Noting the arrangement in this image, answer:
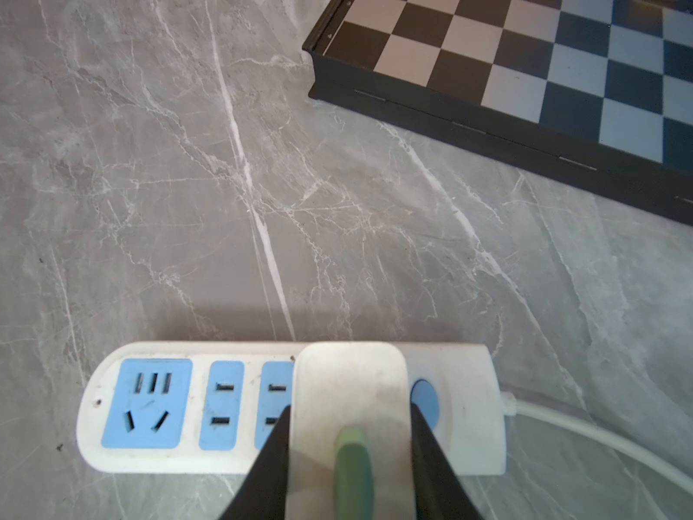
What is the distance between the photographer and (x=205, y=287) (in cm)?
18.0

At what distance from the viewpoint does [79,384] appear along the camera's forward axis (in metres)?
0.163

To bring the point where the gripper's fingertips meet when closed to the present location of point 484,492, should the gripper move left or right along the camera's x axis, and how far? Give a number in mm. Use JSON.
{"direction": "right", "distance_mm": 66}

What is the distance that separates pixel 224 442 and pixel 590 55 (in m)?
0.302

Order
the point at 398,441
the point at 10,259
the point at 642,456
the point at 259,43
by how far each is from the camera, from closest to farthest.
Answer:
1. the point at 398,441
2. the point at 642,456
3. the point at 10,259
4. the point at 259,43

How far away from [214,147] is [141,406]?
0.160m

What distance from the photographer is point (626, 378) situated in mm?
161

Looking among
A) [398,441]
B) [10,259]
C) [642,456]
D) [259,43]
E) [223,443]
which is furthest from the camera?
[259,43]

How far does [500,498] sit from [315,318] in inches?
4.93

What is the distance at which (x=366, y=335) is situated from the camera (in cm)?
17.0

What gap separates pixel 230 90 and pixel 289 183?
0.096 meters

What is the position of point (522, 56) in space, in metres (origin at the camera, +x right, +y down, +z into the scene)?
(0.119, -0.128, 0.191)

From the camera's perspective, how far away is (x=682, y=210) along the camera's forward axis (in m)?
0.183

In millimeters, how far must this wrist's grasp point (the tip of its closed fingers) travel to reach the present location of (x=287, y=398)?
43

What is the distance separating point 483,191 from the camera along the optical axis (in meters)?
0.201

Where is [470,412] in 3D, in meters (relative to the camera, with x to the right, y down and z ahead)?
(0.054, 0.061, 0.127)

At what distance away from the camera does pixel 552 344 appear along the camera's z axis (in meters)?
0.167

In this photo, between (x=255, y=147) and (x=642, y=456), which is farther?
(x=255, y=147)

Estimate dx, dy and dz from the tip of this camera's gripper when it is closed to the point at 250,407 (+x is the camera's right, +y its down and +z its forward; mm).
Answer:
(-44, 10, 31)

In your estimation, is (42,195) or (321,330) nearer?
(321,330)

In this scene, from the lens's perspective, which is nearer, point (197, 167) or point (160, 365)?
point (160, 365)

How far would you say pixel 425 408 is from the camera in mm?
125

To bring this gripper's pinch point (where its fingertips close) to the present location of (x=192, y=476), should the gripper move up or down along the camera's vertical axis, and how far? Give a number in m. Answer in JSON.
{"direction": "down", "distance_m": 0.051}

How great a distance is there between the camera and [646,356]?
0.165 m

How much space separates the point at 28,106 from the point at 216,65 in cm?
14.3

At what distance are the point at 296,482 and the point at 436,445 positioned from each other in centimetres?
3.6

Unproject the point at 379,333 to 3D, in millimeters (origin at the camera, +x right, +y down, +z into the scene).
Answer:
(19, 39, 170)
